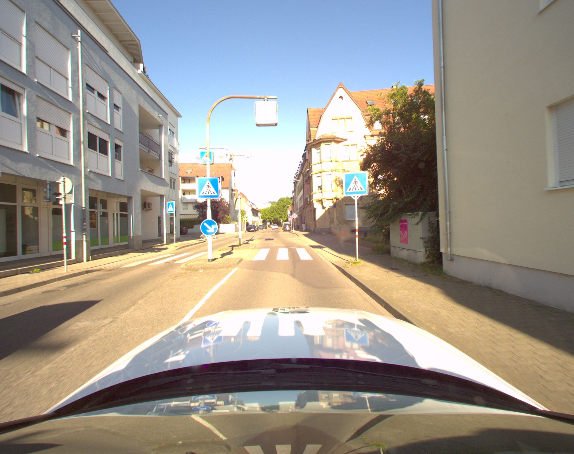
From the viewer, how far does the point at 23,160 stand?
7.87 m

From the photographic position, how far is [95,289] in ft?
19.7

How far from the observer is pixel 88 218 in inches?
416

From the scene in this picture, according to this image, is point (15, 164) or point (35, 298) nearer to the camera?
point (35, 298)

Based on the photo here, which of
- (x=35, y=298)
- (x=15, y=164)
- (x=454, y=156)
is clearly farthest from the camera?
(x=15, y=164)

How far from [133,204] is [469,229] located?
16229 mm

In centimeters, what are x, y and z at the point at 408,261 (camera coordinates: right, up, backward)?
(410, -115, -761)

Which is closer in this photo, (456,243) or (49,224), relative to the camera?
(456,243)

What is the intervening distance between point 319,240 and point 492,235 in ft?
47.2

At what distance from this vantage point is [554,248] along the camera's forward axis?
11.4ft

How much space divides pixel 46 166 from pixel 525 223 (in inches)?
568

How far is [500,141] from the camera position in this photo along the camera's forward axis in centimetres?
419

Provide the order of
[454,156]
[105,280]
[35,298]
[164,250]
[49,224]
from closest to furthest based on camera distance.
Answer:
[454,156] < [35,298] < [105,280] < [49,224] < [164,250]

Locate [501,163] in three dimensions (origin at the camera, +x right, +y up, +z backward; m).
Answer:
(4.03, 1.17, -4.19)

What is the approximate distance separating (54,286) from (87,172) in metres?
6.19

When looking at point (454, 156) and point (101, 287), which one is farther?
point (101, 287)

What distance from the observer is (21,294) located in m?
6.13

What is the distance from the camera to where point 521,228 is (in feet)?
12.9

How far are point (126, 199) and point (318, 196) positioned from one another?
18410mm

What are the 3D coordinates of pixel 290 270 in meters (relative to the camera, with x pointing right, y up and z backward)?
(0.11, -1.39, -7.40)

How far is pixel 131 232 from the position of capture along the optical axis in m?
13.9

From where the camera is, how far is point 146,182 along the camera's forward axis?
15525 mm

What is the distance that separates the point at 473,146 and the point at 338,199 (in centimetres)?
2103
